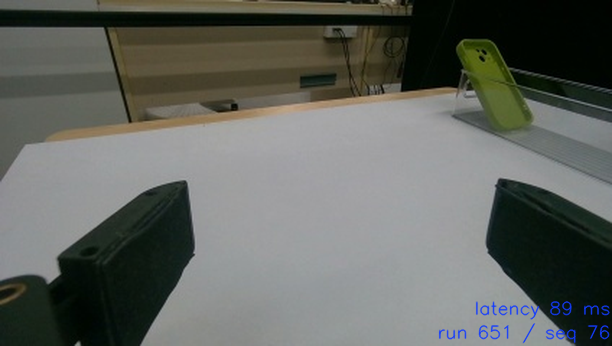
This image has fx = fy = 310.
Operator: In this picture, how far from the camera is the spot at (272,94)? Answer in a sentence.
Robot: From the lens, the spot at (272,94) is about 1.592 m away.
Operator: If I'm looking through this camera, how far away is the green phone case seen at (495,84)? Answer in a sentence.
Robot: The green phone case seen at (495,84) is at a depth of 0.432 m.
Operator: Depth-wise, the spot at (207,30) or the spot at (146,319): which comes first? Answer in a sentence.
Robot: In this photo, of the spot at (207,30) and the spot at (146,319), the one closer to the camera is the spot at (146,319).
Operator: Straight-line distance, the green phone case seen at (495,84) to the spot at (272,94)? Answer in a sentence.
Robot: The spot at (272,94) lies at a distance from the green phone case seen at (495,84) of about 1.270 m.
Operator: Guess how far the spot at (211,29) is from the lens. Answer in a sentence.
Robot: The depth of the spot at (211,29) is 1.326 m.
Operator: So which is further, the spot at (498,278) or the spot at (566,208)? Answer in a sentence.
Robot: Looking at the spot at (498,278) and the spot at (566,208), the one further back is the spot at (498,278).
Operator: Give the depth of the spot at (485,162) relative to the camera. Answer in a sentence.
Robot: The spot at (485,162) has a depth from the camera of 0.366 m.
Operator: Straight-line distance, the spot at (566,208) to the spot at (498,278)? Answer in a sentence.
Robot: The distance from the spot at (566,208) to the spot at (498,278) is 0.171 m.
